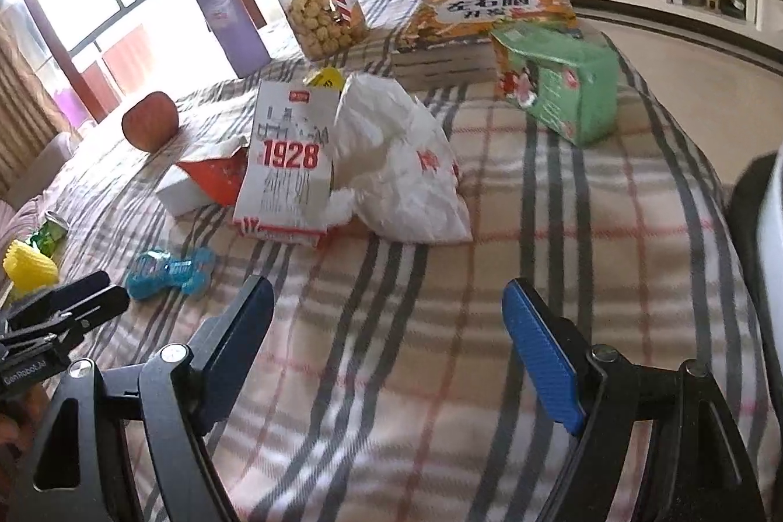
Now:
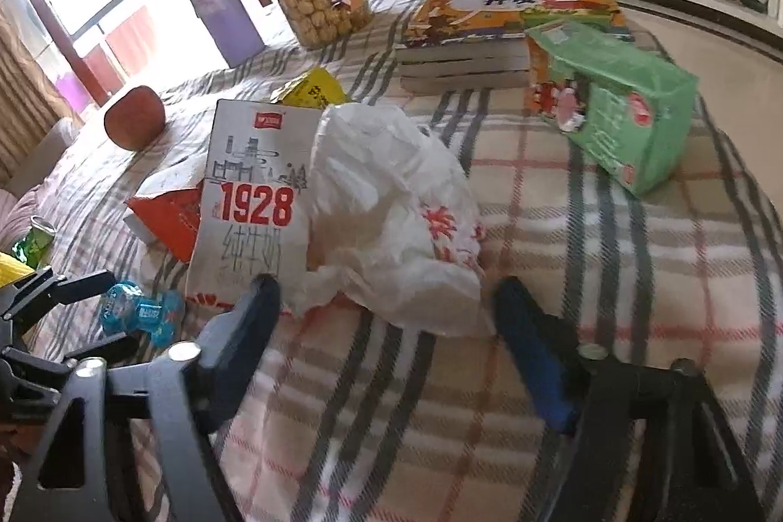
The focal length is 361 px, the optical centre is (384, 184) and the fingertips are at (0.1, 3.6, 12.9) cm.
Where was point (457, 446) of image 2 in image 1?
[449, 331]
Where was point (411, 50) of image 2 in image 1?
[403, 55]
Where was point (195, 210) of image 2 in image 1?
[233, 172]
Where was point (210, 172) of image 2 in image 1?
[256, 132]
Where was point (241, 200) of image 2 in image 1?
[279, 152]
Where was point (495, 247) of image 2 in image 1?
[470, 184]
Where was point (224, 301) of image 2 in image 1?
[264, 224]
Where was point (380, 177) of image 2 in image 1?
[385, 121]
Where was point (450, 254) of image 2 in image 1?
[435, 181]
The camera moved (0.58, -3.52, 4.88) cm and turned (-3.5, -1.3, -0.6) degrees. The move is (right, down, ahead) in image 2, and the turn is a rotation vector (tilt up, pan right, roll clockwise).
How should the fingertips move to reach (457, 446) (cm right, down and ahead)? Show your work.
Same point in image 1: (449, 331)
Lens distortion: too large to triangulate
Estimated depth ≈ 9.6 cm
Right of the camera ≈ 2.4 cm
Down from the camera ≈ 8.8 cm
From the fingertips = (right, down, depth) - fingertips = (2.4, 8.8, 9.6) - (0.1, 3.6, 12.9) = (2.3, 5.2, -3.3) cm
Between the fingers? no
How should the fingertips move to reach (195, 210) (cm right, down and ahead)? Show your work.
Same point in image 1: (233, 172)
Lens distortion: too large to triangulate
Estimated depth ≈ 16.3 cm
Right of the camera ≈ -9.5 cm
Down from the camera ≈ 1.3 cm
From the fingertips = (right, down, depth) - fingertips = (-9.5, 1.3, 16.3) - (0.1, 3.6, 12.9) = (-9.6, -2.3, 3.4) cm
Between the fingers? no
